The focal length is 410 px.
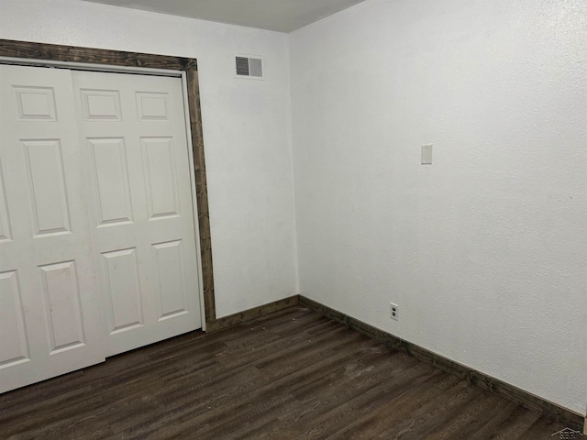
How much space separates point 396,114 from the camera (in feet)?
8.98

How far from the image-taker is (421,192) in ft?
8.68

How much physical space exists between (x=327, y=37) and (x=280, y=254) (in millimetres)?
1873

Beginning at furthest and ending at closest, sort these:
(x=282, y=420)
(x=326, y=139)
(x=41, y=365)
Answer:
(x=326, y=139) → (x=41, y=365) → (x=282, y=420)

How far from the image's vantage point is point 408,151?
8.83 feet

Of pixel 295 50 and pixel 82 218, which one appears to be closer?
pixel 82 218

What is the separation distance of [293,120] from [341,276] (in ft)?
4.72

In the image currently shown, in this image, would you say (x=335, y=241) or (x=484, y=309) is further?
(x=335, y=241)

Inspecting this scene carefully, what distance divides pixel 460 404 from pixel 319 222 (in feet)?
5.75

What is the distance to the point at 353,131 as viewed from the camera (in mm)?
3066

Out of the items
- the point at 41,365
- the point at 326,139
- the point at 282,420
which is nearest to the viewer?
the point at 282,420

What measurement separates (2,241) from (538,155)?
10.2ft

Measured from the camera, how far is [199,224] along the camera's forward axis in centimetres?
323

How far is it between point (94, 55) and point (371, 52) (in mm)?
1854

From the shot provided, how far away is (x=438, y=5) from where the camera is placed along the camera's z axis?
2400mm

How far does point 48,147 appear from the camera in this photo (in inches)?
102

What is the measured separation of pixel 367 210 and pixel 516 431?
1612 mm

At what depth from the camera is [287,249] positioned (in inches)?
150

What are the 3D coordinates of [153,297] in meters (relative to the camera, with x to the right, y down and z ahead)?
(-1.08, 0.60, 3.15)

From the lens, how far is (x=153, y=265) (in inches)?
123

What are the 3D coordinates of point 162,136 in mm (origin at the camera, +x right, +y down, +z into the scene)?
(-977, -627, 3051)

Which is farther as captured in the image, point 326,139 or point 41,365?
point 326,139

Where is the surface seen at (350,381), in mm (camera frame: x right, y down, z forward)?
(362, 1022, 2578)
